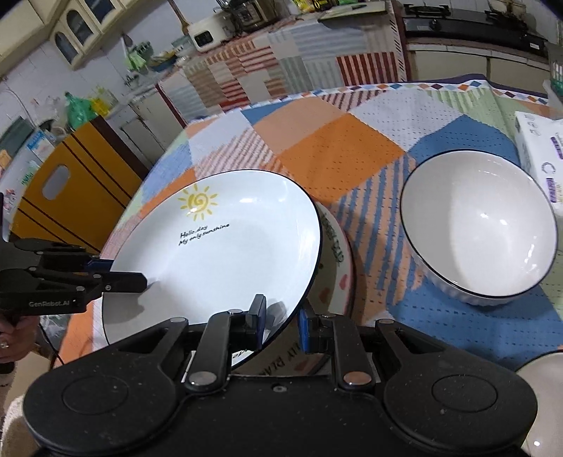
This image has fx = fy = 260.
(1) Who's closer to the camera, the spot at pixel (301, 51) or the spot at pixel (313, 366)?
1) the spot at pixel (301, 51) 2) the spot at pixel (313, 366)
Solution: 2) the spot at pixel (313, 366)
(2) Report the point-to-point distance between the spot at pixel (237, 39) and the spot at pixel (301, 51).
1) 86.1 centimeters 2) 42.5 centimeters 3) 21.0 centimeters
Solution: 2) 42.5 centimeters
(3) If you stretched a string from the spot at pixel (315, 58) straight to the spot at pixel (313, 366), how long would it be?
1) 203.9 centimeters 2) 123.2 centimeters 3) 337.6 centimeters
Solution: 2) 123.2 centimeters
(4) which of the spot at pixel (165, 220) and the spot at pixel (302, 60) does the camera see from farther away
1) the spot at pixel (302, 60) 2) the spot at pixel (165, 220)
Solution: 1) the spot at pixel (302, 60)
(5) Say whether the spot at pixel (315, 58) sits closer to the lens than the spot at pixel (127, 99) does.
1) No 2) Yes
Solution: 2) Yes
